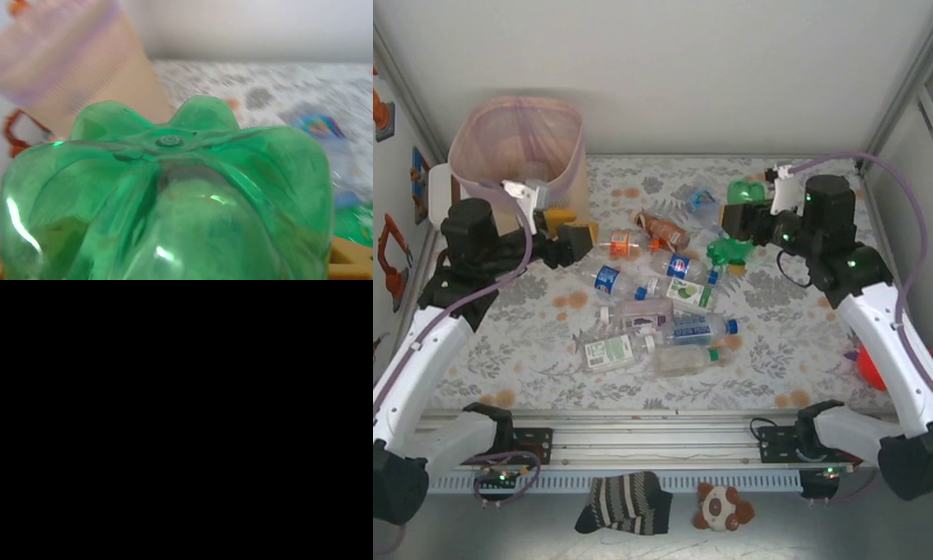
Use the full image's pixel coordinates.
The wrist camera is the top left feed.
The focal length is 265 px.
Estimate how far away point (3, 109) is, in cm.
72.9
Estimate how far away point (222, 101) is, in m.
0.099
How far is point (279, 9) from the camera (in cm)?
51.9
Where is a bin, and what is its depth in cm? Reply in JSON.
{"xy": [55, 51], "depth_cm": 34.7}
